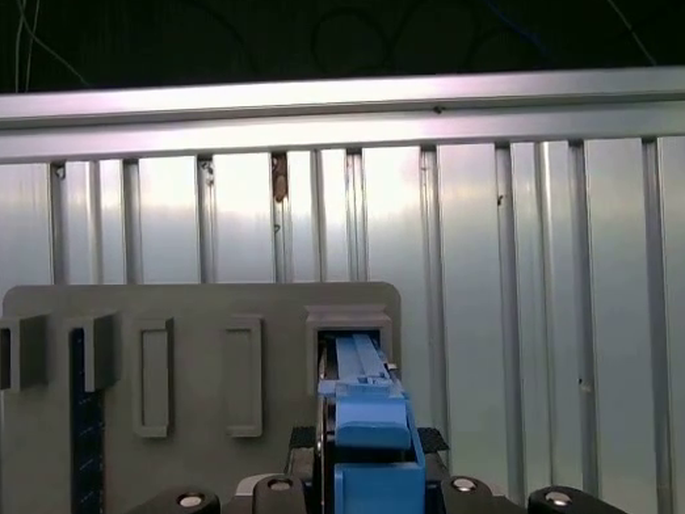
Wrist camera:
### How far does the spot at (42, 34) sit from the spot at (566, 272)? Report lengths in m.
roughly 1.234 meters

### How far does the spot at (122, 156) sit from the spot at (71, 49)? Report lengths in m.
roughly 1.035 meters

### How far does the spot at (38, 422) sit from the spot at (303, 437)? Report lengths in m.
roughly 0.188 meters

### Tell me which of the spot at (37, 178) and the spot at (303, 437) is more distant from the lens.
That would be the spot at (37, 178).

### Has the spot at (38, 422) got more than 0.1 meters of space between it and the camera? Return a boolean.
true

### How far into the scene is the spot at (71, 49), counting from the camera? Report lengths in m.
Looks like 1.104 meters.

